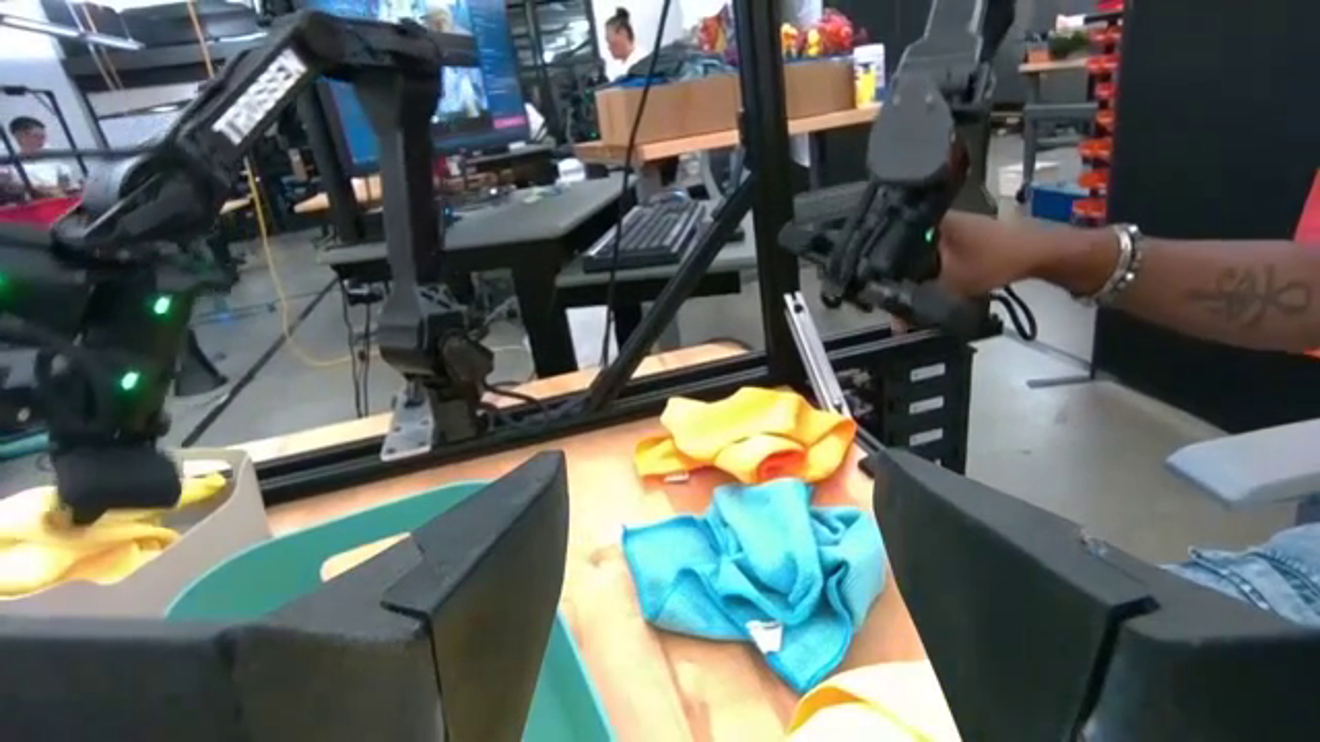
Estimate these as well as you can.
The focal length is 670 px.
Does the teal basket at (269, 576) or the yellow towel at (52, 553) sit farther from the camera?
yellow towel
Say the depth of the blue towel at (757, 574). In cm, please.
42.7
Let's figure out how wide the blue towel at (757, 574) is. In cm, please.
12.1
